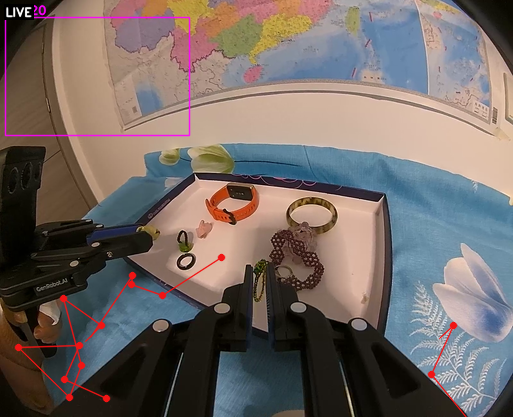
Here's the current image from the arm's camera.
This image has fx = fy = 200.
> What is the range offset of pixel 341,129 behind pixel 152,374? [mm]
220 mm.
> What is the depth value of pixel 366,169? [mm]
258 mm.
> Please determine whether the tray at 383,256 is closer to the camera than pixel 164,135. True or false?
True.
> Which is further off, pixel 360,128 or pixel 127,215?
Pixel 127,215.
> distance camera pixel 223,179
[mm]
303 mm.
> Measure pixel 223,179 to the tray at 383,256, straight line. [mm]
248 mm.
